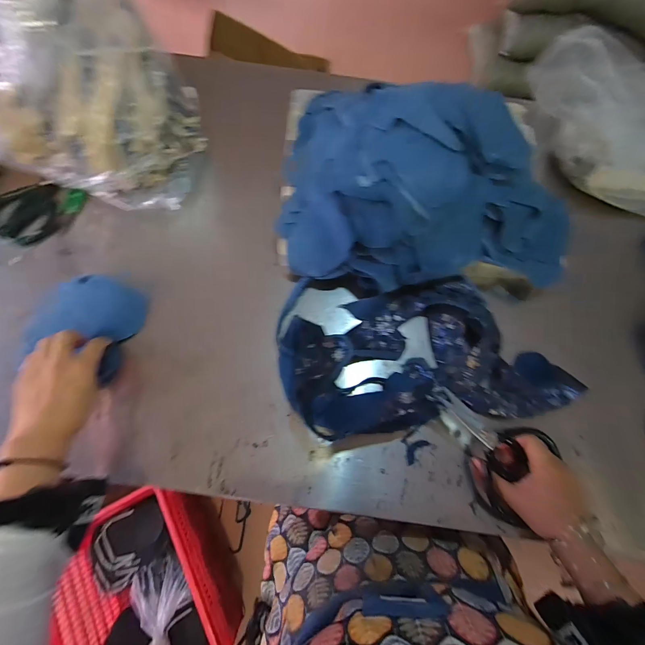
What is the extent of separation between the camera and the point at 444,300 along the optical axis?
1.528 ft

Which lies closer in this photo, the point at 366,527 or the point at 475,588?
the point at 475,588

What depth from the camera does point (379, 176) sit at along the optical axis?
1.346 feet

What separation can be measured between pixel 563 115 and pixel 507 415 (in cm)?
62.5

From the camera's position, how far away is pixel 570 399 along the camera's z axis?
0.400 m

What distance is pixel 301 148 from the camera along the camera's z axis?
52.0 cm

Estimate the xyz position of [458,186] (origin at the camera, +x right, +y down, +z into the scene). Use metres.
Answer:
(0.180, -0.181, 0.413)

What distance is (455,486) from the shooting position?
1.314 ft

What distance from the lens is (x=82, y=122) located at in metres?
0.428

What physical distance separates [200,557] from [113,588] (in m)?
0.276

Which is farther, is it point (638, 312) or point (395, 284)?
point (638, 312)

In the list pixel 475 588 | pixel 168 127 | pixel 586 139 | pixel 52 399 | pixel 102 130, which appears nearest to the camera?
pixel 52 399

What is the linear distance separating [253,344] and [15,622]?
1.056 ft

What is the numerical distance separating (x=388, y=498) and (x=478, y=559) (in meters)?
0.148

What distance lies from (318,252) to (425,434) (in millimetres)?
295

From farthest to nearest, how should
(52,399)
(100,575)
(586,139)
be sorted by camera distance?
(100,575)
(586,139)
(52,399)

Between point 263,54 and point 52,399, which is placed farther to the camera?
point 263,54

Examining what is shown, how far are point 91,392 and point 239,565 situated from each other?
98.8cm

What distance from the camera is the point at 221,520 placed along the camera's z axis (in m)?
1.110

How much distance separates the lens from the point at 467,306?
44.8 centimetres

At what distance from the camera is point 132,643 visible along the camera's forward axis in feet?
2.743

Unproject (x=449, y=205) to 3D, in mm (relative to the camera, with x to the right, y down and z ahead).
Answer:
(169, -156, 415)

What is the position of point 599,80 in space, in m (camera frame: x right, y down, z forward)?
(0.491, -0.428, 0.551)
